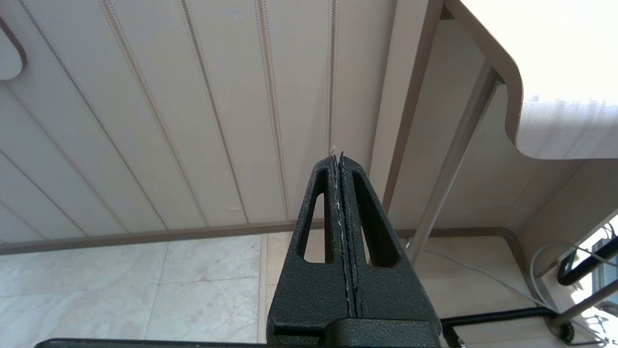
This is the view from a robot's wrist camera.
Along the viewing direction, how far away is the point at x=159, y=64?
Answer:
608 mm
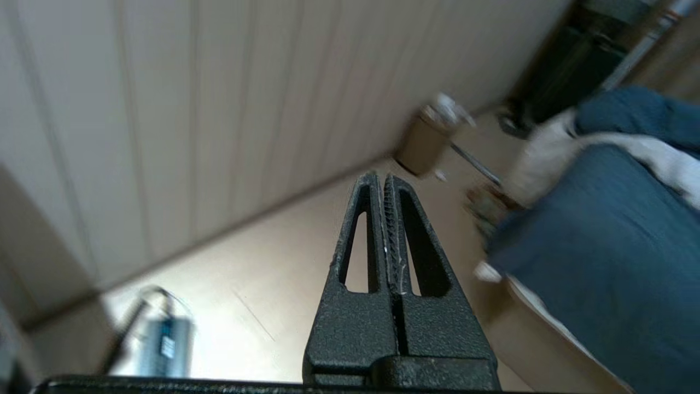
Along the viewing direction, how far away is the point at x=91, y=121?
Answer:
440 mm
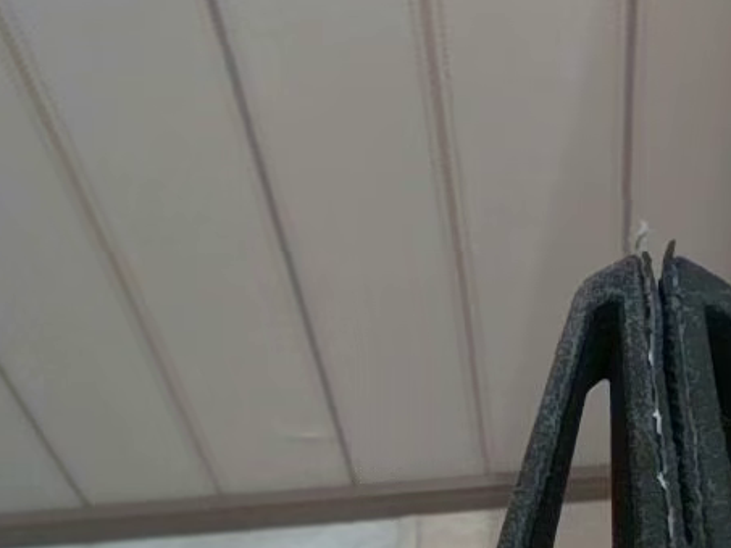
Along the viewing direction, how far away is the point at x=112, y=223?
Answer:
827 mm
